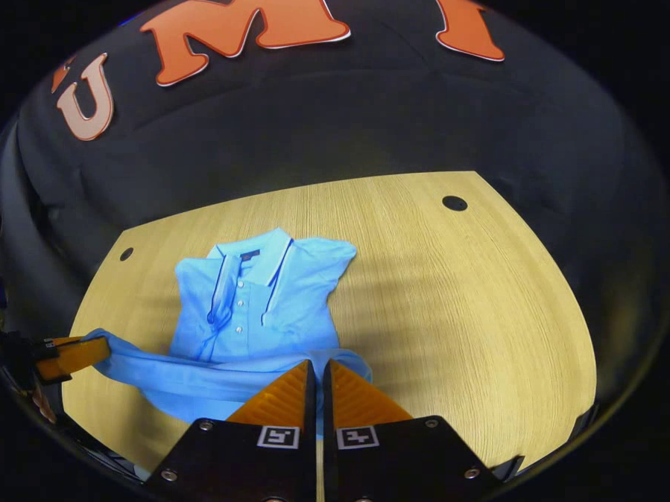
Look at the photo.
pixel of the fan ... Not in view
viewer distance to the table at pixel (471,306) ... 273 mm
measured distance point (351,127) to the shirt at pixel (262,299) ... 383 mm
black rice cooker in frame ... N
